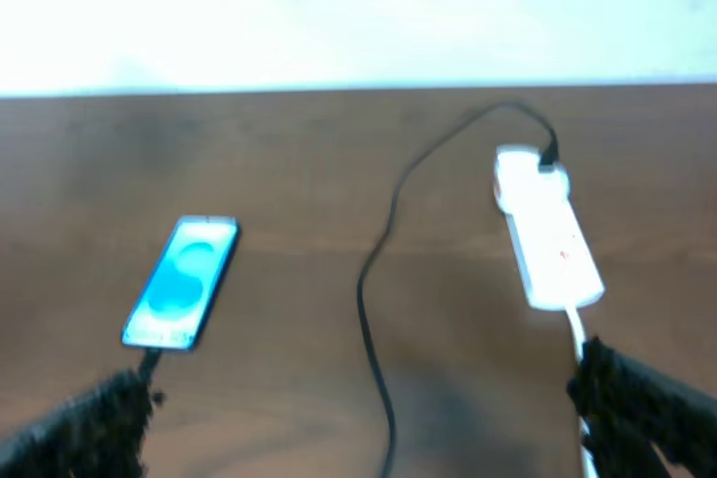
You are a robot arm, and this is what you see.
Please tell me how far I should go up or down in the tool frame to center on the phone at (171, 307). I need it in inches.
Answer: It's 6.5 in down in the gripper's frame.
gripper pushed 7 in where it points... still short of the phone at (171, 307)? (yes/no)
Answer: yes
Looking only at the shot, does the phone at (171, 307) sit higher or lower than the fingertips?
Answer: In the shot, the phone at (171, 307) appears higher than the fingertips.
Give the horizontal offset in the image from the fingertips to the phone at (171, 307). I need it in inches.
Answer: 6.7 in to the left, more or less.
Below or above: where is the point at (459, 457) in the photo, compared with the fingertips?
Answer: The point at (459, 457) appears below the fingertips in the photo.
